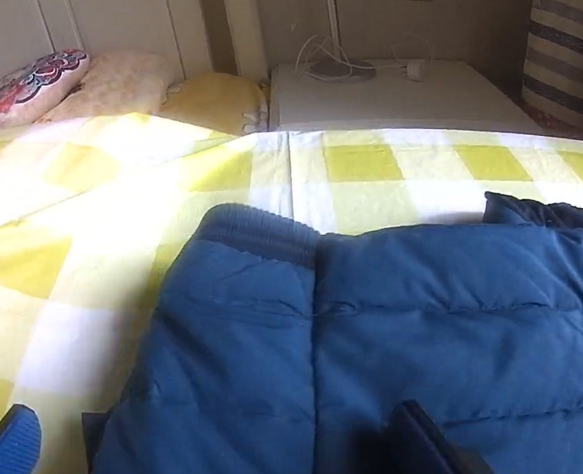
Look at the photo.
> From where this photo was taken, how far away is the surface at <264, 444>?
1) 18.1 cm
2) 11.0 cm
2
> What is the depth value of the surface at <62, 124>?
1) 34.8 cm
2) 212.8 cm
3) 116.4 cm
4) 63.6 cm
1
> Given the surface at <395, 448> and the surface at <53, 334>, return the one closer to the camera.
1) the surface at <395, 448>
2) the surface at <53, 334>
1
